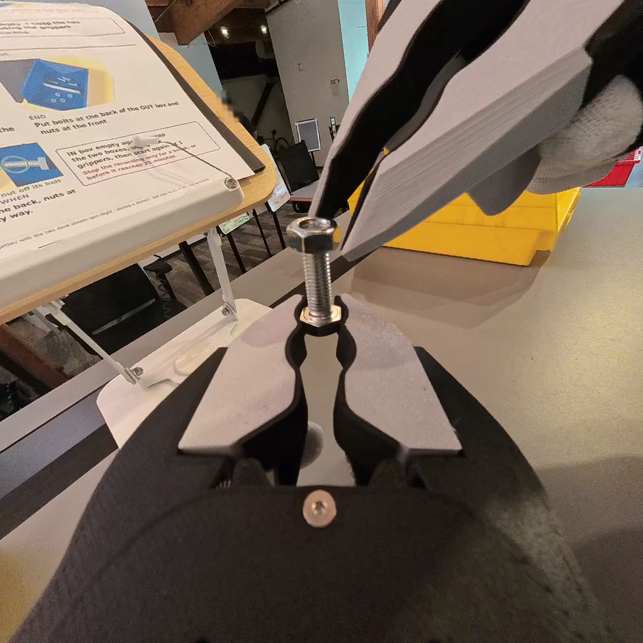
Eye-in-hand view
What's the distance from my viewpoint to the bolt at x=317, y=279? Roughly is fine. Maybe 0.10 m.
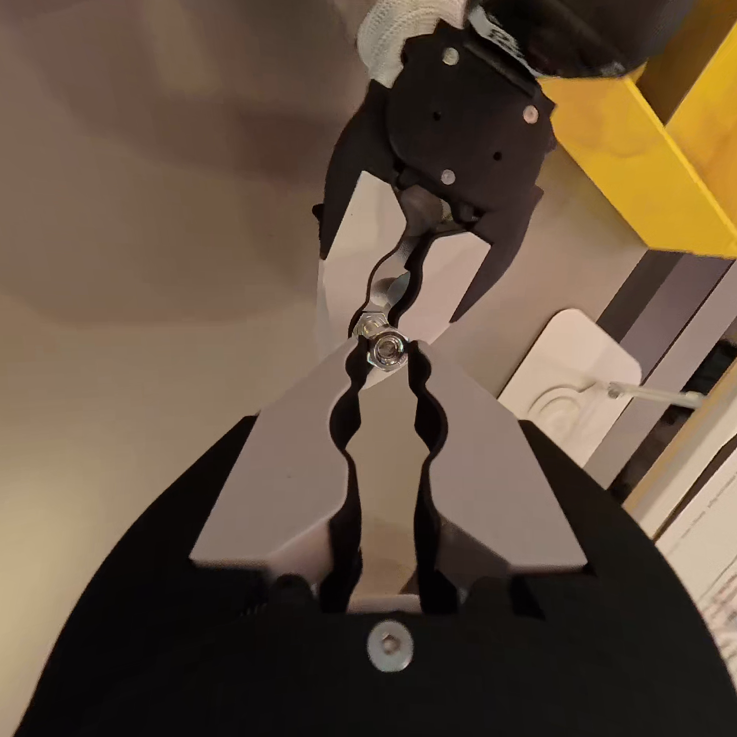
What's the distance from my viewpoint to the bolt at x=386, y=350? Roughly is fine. Maybe 0.14 m.
